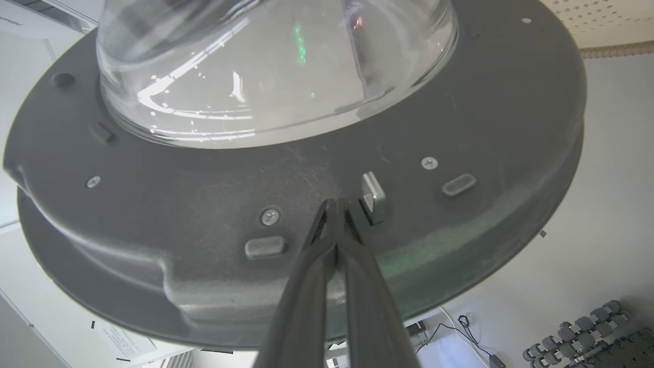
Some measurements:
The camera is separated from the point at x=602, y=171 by 356 mm.
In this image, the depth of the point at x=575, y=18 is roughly 267 mm.
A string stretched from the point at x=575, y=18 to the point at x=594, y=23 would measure 25 mm.
